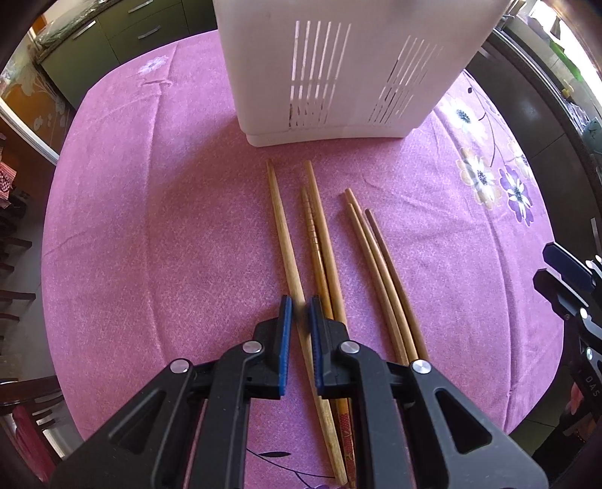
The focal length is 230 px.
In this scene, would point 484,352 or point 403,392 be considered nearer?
point 403,392

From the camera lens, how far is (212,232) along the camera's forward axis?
0.135 metres

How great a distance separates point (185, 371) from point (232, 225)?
0.092 m

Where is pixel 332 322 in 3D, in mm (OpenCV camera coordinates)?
(15, 33, 96)

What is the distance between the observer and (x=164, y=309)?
0.399ft

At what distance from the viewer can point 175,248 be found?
0.131m

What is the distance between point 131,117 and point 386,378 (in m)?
0.267

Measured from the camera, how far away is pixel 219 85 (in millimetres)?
164

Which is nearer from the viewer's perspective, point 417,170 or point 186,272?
point 186,272

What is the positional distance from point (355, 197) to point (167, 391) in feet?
0.470

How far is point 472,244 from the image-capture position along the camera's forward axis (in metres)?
0.145

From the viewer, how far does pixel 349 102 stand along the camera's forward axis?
0.114 metres

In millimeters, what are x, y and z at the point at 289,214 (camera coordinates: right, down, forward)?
(-6, -20, 140)

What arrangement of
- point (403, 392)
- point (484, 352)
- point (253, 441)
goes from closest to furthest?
point (403, 392)
point (253, 441)
point (484, 352)

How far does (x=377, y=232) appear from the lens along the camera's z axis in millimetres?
139

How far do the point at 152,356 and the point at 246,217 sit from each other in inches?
4.33

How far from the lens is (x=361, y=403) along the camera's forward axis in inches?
2.09
